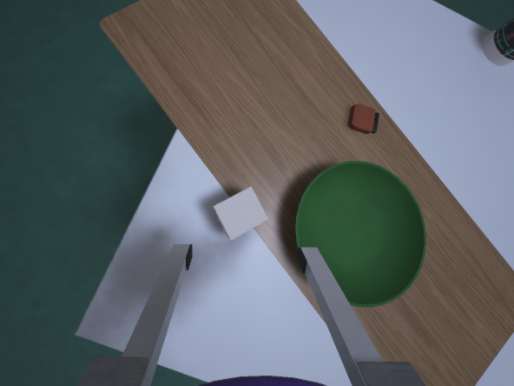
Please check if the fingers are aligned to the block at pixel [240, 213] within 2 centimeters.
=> yes
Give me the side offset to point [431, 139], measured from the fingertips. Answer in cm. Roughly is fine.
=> right: 28 centimeters
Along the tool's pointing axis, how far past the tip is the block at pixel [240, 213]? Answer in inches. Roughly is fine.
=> 2 inches
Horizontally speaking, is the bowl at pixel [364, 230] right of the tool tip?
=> yes
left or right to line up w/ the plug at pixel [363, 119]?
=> right
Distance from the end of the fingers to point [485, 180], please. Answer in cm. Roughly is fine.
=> 40 centimeters
